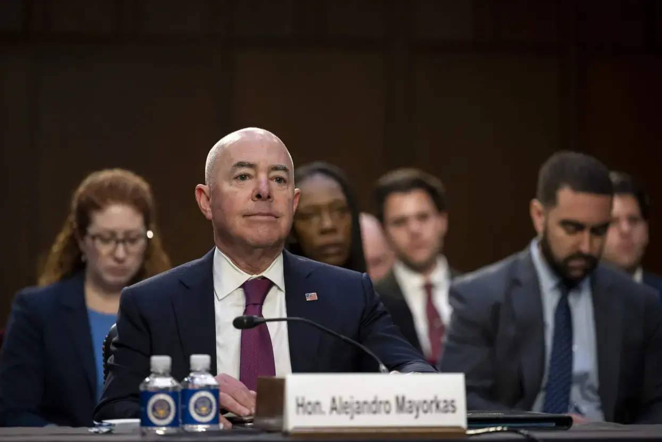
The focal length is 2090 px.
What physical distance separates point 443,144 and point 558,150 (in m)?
0.77

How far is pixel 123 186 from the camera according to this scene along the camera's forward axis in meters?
8.48

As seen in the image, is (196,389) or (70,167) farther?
(70,167)

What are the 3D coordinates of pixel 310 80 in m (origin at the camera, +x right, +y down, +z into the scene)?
(-0.14, -0.94, 14.01)

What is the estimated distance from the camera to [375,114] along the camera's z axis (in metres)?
14.1

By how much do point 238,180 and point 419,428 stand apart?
1783 mm

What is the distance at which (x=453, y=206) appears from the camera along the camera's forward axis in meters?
14.2

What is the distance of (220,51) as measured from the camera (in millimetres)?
13821

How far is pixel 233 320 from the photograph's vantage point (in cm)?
458

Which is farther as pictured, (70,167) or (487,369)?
(70,167)

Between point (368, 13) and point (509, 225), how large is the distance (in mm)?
1711

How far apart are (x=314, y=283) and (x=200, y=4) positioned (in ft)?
26.5

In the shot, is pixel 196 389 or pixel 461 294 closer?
pixel 196 389

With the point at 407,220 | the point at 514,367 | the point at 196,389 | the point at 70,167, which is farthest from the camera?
the point at 70,167

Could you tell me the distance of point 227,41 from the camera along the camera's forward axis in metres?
13.8

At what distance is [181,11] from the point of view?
44.9 ft

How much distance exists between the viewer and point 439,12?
46.1 feet

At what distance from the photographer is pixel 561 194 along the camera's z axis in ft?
27.1

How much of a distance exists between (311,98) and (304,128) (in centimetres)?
22

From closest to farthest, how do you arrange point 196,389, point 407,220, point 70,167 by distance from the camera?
1. point 196,389
2. point 407,220
3. point 70,167

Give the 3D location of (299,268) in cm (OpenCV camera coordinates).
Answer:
(-9, 14, 592)

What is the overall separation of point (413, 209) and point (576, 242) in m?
3.25

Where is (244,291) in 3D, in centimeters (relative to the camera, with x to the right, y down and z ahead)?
(-24, 19, 570)
